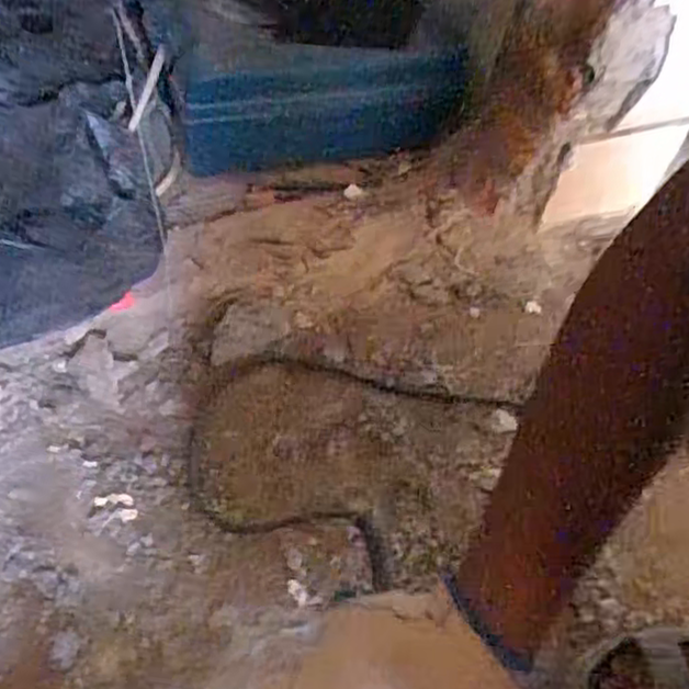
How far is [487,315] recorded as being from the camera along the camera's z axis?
800mm

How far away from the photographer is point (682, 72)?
0.73 meters

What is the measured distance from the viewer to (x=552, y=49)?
2.219 ft

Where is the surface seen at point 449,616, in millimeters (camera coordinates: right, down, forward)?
(58, 154, 448)

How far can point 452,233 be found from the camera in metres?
0.81

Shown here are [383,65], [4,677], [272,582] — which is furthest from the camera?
[383,65]

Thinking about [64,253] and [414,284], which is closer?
[64,253]

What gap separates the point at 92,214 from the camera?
719 millimetres

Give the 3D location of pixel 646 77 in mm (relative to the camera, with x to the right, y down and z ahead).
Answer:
(254, -226, 719)

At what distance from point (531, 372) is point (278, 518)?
0.28 m

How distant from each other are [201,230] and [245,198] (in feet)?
0.32

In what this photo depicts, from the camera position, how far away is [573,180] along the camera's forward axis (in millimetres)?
775

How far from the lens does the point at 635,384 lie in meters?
0.42

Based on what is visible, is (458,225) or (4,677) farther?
(458,225)

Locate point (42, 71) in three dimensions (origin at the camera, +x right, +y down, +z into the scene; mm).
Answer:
(-278, -249, 705)

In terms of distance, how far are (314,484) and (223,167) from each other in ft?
1.25

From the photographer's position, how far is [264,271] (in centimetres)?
76.1

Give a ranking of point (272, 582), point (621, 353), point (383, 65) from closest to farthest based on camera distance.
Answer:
1. point (621, 353)
2. point (272, 582)
3. point (383, 65)

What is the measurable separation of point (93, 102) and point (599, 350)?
0.55 meters

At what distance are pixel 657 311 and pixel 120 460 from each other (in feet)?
1.45

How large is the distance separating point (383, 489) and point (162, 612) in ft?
0.68

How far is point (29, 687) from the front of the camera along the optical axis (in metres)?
0.54
